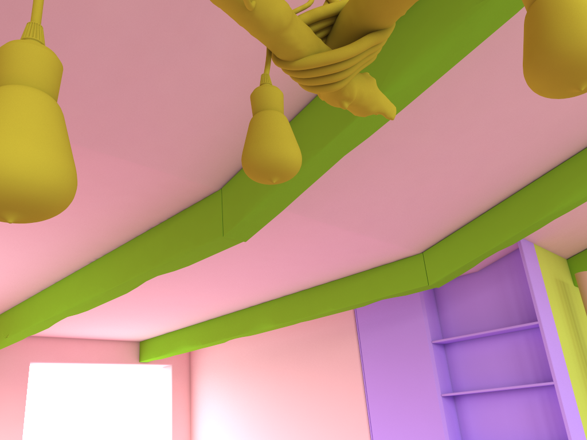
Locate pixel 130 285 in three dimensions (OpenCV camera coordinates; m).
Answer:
(-1.06, 0.39, 3.29)

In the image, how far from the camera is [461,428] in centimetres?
460

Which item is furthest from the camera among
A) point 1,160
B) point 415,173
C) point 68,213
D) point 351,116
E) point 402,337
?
point 402,337

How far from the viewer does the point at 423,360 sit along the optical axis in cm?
472

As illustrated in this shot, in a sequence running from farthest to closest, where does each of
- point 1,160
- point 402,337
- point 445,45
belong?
1. point 402,337
2. point 445,45
3. point 1,160

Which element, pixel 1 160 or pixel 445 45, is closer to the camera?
pixel 1 160

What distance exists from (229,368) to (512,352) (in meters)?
3.61

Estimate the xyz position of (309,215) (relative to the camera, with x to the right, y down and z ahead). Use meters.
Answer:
(0.10, -0.06, 3.15)

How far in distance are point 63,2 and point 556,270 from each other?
4689mm

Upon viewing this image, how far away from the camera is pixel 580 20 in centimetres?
55

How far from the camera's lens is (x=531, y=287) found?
4.20 meters

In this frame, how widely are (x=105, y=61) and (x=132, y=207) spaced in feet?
3.53

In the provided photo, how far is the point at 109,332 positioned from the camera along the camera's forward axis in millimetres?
6011

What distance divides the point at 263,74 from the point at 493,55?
6.14 ft

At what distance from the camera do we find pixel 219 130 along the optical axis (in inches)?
91.7

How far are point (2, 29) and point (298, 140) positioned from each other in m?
1.21

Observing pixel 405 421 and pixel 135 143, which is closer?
pixel 135 143

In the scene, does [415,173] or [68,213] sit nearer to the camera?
[68,213]

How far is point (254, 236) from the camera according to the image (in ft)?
11.1

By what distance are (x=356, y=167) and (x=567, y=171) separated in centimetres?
159

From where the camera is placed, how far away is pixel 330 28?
3.35 ft

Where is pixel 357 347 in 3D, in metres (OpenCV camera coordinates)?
(0.67, 1.27, 5.29)

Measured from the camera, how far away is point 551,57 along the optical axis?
1.83 ft
